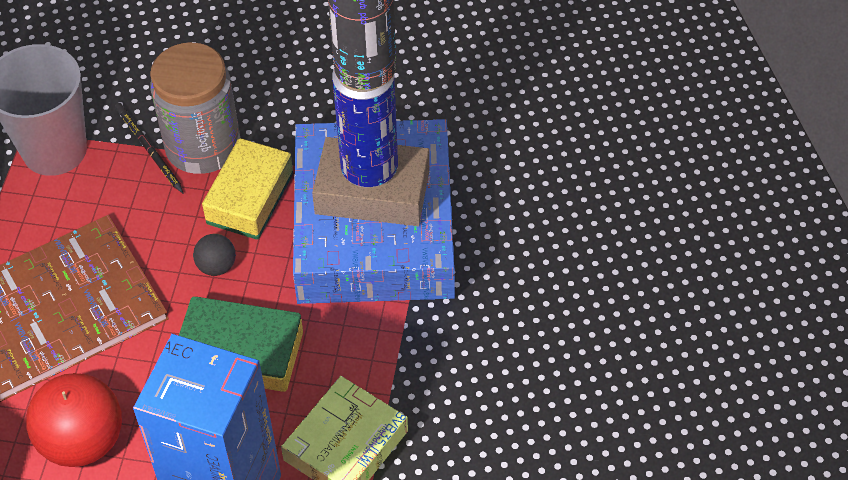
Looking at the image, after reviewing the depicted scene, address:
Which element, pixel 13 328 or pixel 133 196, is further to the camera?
pixel 133 196

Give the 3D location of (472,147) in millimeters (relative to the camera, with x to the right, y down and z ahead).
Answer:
(49, -93, 1601)

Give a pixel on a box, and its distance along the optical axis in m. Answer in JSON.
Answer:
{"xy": [206, 415], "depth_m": 1.206}

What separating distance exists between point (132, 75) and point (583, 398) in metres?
0.589

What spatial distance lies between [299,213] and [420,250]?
0.396 feet

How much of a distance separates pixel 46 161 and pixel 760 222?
27.41 inches

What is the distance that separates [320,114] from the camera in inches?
64.11

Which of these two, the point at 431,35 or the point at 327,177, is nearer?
the point at 327,177

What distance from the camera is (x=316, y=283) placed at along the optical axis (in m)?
1.470

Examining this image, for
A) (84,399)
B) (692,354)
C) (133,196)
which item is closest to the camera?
(84,399)

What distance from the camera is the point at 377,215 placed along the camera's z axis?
4.848ft

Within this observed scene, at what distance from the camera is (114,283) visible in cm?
149.9

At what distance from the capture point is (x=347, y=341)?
1474 millimetres

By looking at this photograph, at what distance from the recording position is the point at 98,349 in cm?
146.7

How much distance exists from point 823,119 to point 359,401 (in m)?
1.490

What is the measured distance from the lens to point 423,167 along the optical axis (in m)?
1.478

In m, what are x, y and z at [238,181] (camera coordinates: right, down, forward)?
(-0.178, -0.056, 1.538)

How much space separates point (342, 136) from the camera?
1415mm
